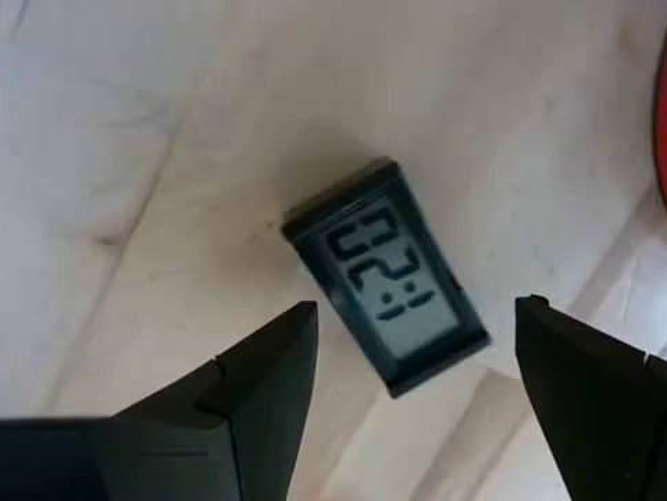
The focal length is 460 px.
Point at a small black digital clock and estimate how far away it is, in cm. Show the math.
Location: (386, 279)
Edges: (332, 185), (434, 375)
Size in pixels = √((434 − 332)² + (375 − 185)²) = 216 px
Actual size ≈ 6.5 cm
Depth = focal length × actual size / size in pixels = 460 × 6.5 / 216 = 13.8 cm
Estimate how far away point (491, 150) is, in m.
0.14
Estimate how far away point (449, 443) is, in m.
0.17
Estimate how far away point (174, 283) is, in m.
0.13
